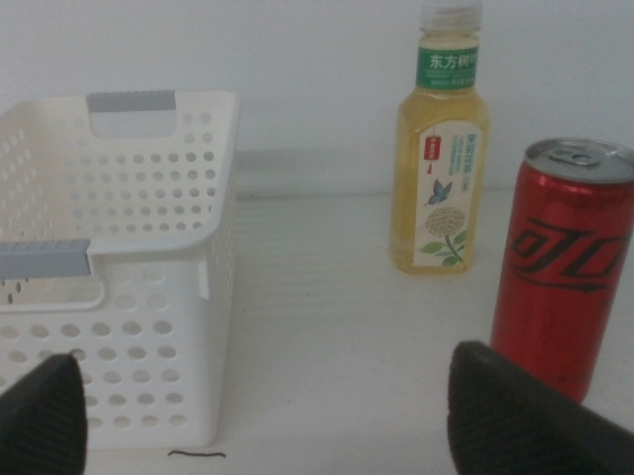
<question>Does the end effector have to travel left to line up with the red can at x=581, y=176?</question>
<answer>no</answer>
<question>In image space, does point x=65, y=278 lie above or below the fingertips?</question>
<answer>above</answer>
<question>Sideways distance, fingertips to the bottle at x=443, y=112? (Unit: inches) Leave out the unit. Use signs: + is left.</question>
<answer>-5.2</answer>
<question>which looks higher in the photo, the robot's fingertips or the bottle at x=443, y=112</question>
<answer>the bottle at x=443, y=112</answer>
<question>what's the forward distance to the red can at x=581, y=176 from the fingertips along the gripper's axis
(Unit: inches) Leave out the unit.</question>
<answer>6.8</answer>
